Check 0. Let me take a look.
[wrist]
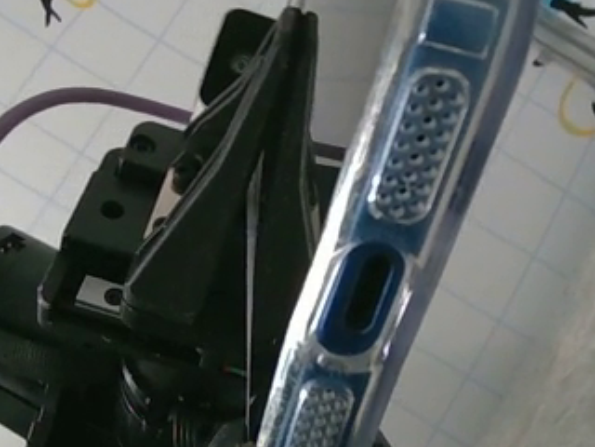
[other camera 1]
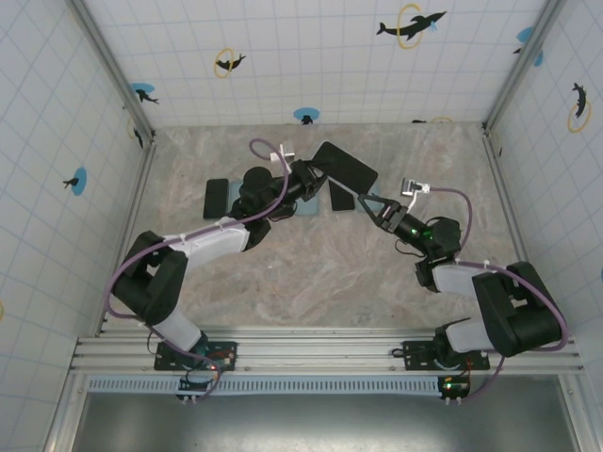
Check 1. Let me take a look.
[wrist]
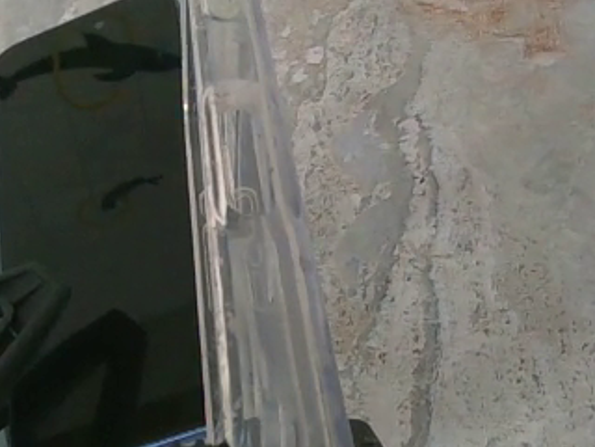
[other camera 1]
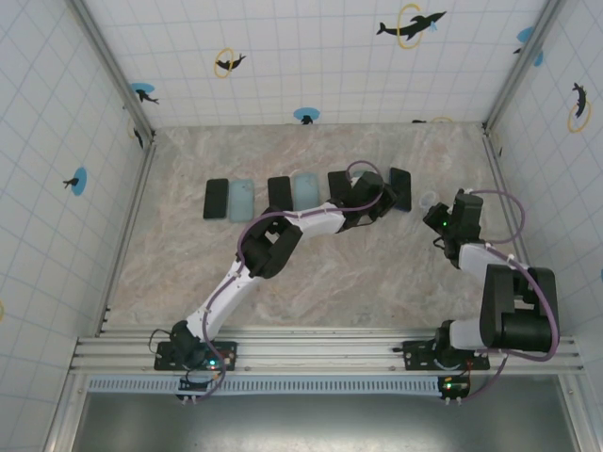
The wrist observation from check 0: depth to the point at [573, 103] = 86 cm
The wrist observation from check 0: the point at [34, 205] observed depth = 80 cm
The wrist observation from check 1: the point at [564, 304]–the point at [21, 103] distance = 19 cm
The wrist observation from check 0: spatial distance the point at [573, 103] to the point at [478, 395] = 36 cm
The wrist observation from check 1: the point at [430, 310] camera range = 17 cm
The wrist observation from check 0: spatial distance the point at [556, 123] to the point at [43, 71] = 60 cm
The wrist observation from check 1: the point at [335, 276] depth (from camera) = 18 cm
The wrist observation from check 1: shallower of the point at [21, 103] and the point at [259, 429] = the point at [259, 429]
